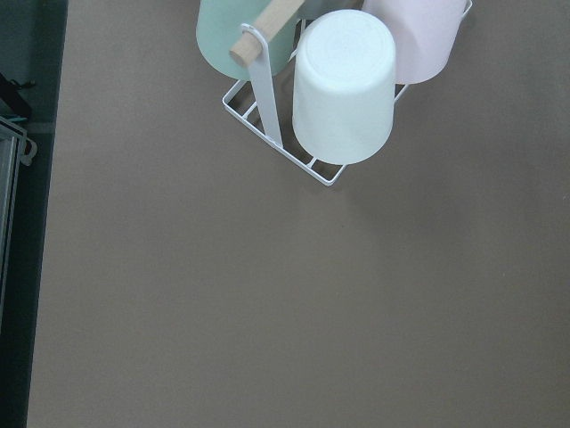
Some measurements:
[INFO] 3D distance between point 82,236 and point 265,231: 17.5 centimeters
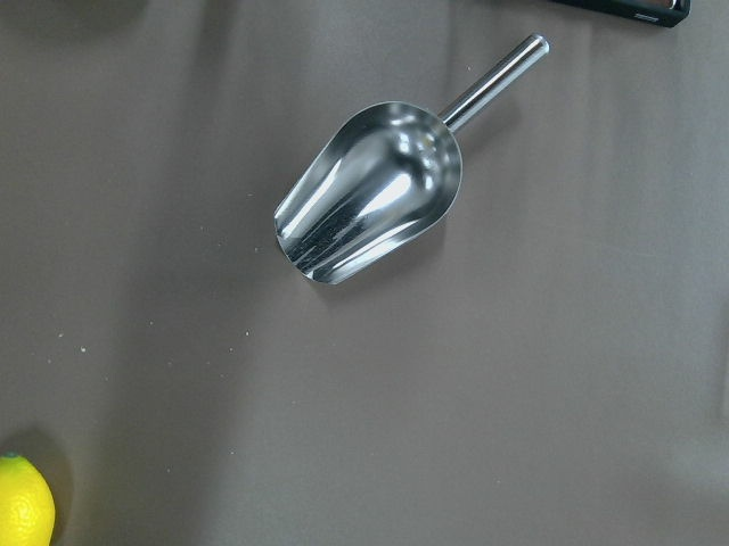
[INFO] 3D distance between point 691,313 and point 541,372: 13.2 centimeters
